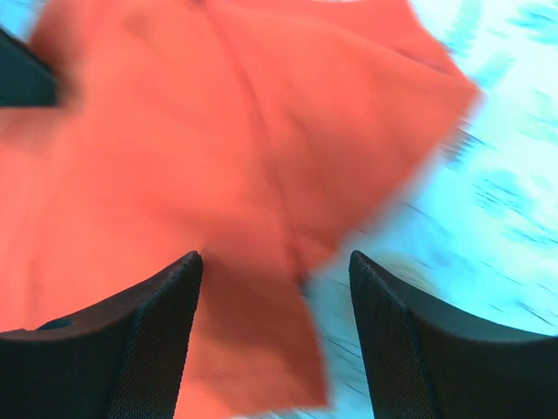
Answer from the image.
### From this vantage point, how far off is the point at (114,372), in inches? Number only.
2.8

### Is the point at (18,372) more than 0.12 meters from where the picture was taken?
No

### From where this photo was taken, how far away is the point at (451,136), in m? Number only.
0.145

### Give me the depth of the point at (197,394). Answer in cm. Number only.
16.7

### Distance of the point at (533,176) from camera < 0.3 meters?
Yes

